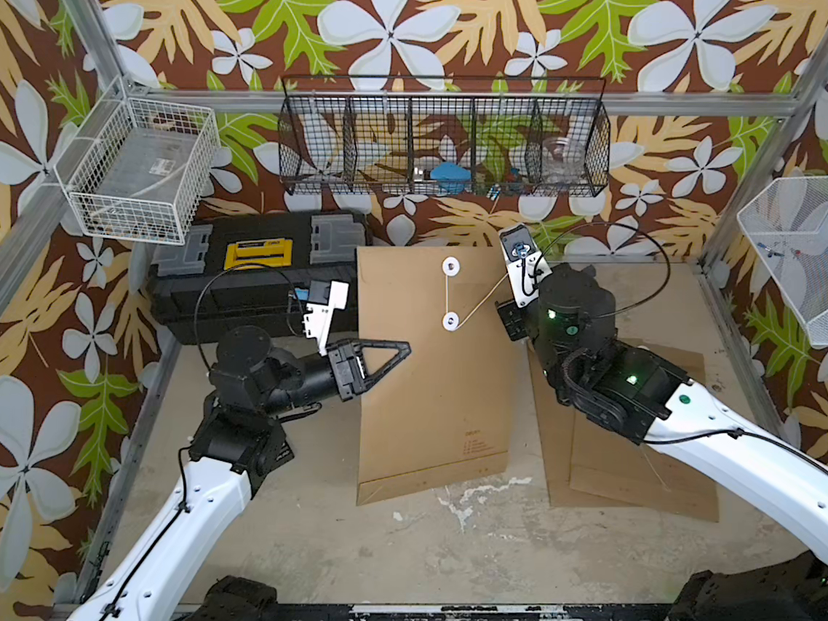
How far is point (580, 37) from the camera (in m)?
0.876
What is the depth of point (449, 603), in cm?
78.8
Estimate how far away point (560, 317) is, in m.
0.503
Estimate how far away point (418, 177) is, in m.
0.957
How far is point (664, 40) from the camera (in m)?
0.882
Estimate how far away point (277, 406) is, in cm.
61.2
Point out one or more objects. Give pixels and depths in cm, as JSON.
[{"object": "blue object in basket", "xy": [453, 177], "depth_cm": 96.1}, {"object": "black wire basket", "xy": [413, 137], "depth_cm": 99.1}, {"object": "white wire basket", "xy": [137, 169], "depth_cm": 86.3}]
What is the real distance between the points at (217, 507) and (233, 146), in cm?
75.8
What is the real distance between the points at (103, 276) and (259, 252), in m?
0.259
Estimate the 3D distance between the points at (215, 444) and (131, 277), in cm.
57.7
